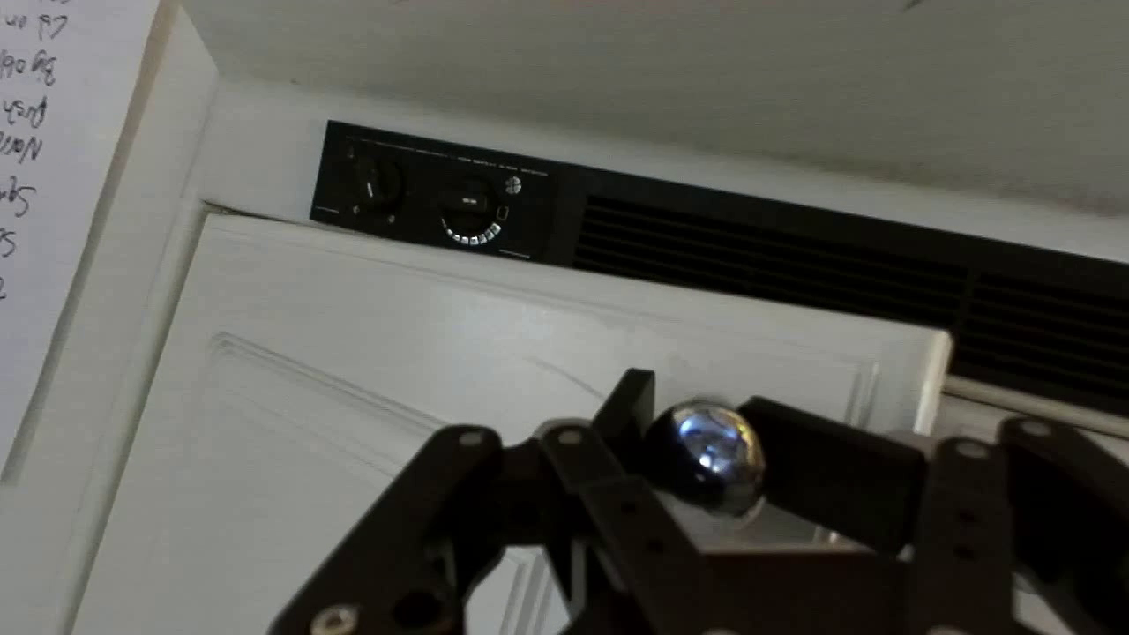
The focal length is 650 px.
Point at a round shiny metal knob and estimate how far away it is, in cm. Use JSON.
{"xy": [714, 455], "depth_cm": 14.1}
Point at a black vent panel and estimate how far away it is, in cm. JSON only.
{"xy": [767, 256], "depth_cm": 25.8}
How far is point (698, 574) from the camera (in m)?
0.080
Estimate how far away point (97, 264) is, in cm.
38.9
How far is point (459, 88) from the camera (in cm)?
28.7
